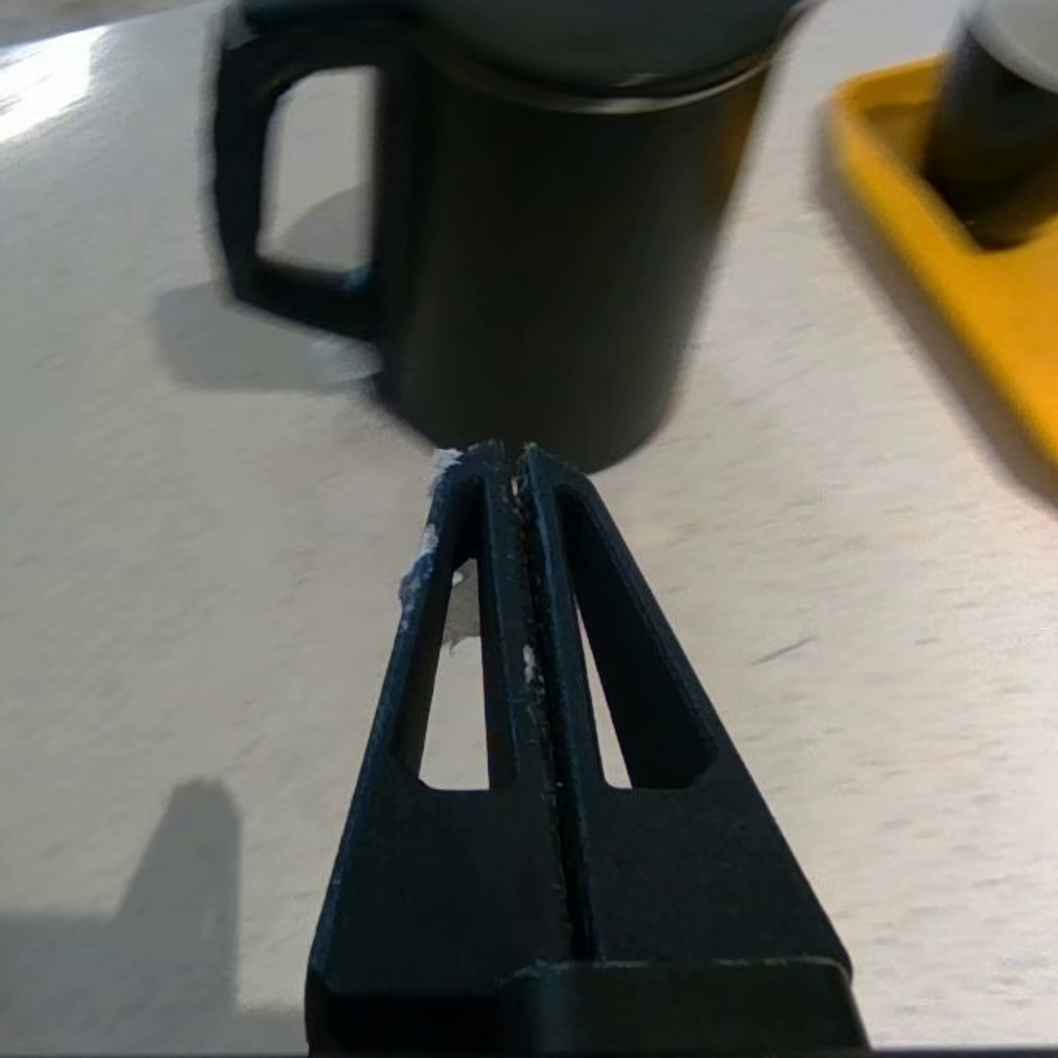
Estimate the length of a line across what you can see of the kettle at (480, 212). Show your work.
True span ≈ 16.4 cm
Endpoints: (212, 212), (727, 212)
Span in the image = 727 − 212 = 515 px
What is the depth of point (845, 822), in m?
0.351
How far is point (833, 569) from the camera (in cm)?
39.8
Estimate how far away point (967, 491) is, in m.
0.415
